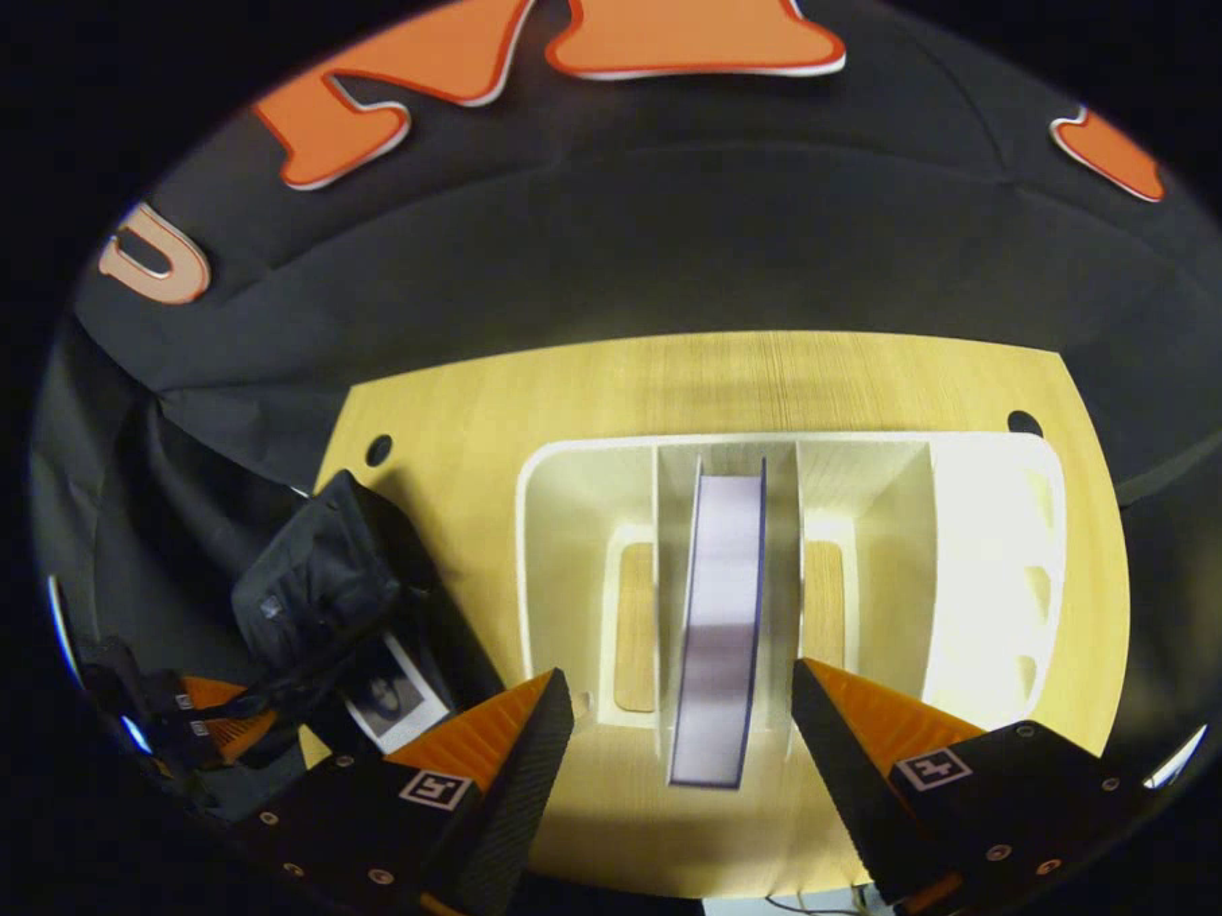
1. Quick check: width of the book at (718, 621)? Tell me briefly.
In reality, the book at (718, 621) is 3.1 cm wide.
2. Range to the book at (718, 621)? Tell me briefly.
Relative to the camera, the book at (718, 621) sits at a depth of 16.4 cm.
